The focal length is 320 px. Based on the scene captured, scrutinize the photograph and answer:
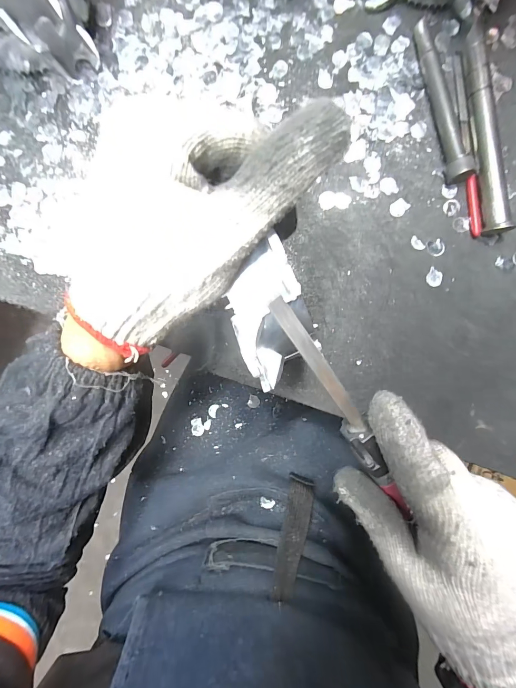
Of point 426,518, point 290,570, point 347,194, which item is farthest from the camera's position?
point 347,194

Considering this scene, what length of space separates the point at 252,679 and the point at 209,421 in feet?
0.708

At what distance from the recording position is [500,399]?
308 mm

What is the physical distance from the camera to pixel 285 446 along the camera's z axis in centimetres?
35.0

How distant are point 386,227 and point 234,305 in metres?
0.211

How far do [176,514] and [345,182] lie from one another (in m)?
0.369

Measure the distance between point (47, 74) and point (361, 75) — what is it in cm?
29.4

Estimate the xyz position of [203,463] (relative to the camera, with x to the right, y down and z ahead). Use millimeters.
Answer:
(-61, 135, 364)

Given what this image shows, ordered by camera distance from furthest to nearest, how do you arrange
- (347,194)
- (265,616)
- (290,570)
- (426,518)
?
(347,194) → (290,570) → (265,616) → (426,518)

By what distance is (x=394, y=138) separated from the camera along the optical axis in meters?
0.309

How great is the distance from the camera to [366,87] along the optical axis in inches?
12.14

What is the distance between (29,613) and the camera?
0.704 ft

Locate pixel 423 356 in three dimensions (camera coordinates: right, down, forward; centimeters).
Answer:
(15.7, 1.2, 30.8)

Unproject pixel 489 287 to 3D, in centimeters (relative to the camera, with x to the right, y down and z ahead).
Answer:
(22.2, -5.4, 30.9)

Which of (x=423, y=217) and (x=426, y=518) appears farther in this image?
(x=423, y=217)

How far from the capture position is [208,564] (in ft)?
0.940

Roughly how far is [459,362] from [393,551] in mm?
191

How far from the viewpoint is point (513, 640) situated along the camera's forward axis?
0.175m

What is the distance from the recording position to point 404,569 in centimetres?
19.4

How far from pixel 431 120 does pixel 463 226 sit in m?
0.106

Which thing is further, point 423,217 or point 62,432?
point 423,217

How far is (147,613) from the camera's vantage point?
0.226 metres

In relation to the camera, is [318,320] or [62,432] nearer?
[62,432]
